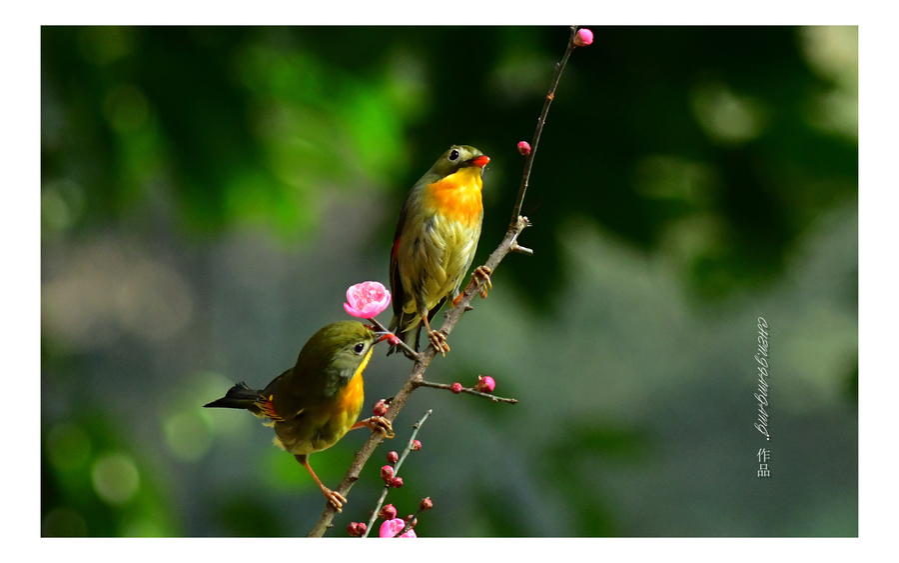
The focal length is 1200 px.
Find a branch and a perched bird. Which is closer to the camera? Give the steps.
Branch: at (456, 310), depth ≈ 68.0 cm
Perched bird: at (436, 243), depth ≈ 78.4 cm
Depths: 68.0 < 78.4
Closer: branch
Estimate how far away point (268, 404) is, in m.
0.67
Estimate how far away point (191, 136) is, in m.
1.13
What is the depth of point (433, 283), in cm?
76.9
